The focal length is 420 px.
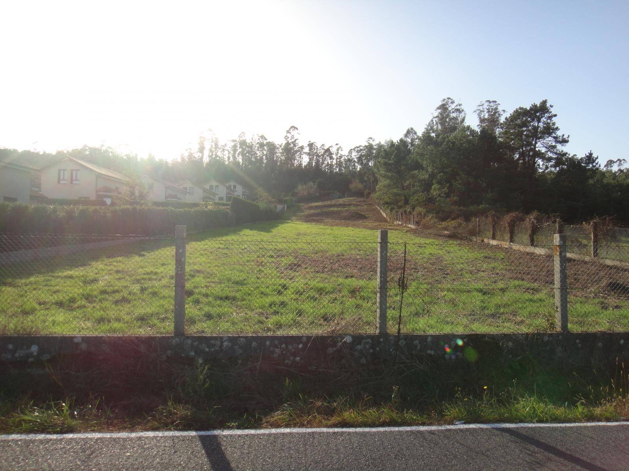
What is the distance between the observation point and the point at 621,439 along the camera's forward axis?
3.35 metres

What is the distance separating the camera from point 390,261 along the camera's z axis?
12633 mm

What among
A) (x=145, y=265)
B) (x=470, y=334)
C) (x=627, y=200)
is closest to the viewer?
(x=470, y=334)

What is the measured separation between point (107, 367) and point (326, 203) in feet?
219

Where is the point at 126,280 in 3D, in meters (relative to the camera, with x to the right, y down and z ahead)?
(-3.89, 0.92, 8.66)

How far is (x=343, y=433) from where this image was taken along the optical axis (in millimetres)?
3441

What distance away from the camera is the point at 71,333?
453cm

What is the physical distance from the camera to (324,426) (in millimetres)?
3568

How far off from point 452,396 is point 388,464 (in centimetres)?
141

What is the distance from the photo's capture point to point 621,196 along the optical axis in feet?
137

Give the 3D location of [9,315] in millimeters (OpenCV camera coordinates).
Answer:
(-3692, 968, 5066)

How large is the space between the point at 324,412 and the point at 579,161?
4347 centimetres

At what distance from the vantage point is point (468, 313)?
261 inches

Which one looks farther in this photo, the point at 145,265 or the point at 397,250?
the point at 397,250

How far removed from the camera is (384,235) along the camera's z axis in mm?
4676

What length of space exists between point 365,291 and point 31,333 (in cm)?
547

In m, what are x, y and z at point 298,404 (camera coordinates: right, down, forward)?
(-0.15, 1.56, 3.85)

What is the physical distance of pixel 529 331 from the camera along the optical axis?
16.2ft

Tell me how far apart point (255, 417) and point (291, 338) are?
3.17ft

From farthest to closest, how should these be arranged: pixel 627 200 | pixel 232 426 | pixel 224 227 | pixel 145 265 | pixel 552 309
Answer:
pixel 627 200
pixel 224 227
pixel 145 265
pixel 552 309
pixel 232 426

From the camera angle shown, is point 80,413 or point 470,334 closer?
point 80,413

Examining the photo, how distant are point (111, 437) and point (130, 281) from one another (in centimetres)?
583

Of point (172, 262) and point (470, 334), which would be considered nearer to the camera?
point (470, 334)
